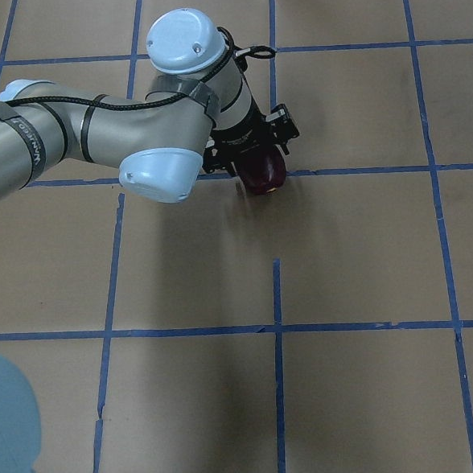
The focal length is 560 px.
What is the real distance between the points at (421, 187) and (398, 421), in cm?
33.7
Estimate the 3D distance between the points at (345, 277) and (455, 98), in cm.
35.7
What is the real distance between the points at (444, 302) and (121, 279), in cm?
46.7
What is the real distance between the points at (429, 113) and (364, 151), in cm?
12.9
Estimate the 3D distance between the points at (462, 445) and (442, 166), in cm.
39.3
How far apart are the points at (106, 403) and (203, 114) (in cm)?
43.5
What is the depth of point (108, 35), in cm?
101.6
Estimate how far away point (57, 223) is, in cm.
87.1
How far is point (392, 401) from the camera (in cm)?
74.0
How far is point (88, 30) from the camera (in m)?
1.031
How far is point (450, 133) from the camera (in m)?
0.898
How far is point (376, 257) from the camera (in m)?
0.823
